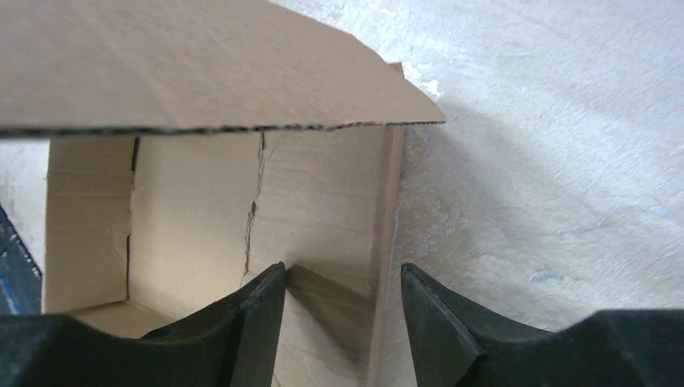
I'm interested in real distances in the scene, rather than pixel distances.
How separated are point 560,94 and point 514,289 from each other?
0.094 metres

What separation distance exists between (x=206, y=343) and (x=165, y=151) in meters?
0.254

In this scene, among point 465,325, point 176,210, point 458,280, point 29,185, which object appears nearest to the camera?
point 465,325

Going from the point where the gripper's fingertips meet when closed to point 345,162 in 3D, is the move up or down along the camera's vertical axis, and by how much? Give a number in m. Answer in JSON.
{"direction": "up", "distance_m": 0.045}

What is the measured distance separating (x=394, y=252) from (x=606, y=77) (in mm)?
129

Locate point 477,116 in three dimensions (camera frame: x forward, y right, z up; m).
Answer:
(0.177, 0.065, 0.042)

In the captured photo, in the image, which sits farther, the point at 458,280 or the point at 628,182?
the point at 458,280

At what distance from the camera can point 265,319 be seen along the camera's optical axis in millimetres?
108

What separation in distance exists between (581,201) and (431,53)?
0.346ft

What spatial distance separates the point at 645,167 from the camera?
14.4cm

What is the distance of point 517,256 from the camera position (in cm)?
16.7

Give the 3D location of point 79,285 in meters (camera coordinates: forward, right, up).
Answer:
(0.272, -0.212, -0.068)

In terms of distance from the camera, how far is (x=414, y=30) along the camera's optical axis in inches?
7.64

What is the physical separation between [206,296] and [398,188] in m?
0.169

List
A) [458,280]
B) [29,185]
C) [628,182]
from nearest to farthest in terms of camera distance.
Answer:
[628,182] < [458,280] < [29,185]

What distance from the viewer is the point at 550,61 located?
16.2 cm

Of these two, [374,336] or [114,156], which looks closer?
[374,336]

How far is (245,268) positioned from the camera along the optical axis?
0.238m

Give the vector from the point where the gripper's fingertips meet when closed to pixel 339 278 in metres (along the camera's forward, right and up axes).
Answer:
(0.048, -0.003, -0.019)

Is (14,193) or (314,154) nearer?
(314,154)

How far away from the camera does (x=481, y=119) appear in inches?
6.94

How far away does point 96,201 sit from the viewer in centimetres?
27.8

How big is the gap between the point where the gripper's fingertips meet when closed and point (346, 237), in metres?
0.043

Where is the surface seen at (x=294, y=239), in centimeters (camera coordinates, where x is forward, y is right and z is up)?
(20.9, -3.2, -2.5)

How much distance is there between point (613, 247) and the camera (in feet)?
0.490

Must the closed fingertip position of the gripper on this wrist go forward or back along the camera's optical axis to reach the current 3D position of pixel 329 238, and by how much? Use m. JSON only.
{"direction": "forward", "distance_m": 0.048}

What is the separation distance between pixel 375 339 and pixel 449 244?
65 millimetres
